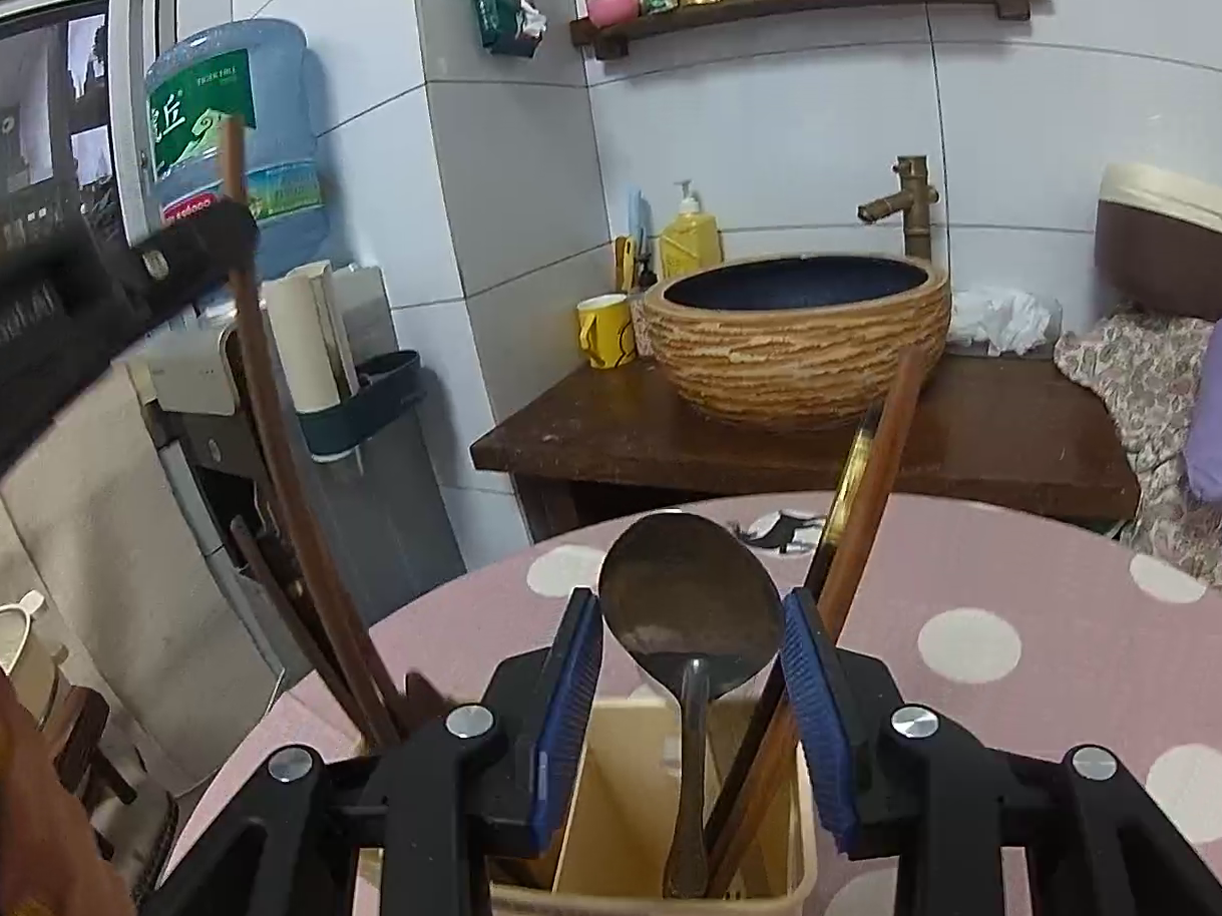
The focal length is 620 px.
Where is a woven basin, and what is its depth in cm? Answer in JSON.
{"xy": [798, 342], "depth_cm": 58.6}
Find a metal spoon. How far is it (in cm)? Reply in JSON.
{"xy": [687, 599], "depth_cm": 13.6}
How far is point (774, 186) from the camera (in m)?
0.92
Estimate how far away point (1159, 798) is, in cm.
21.7
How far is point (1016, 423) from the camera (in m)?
0.62
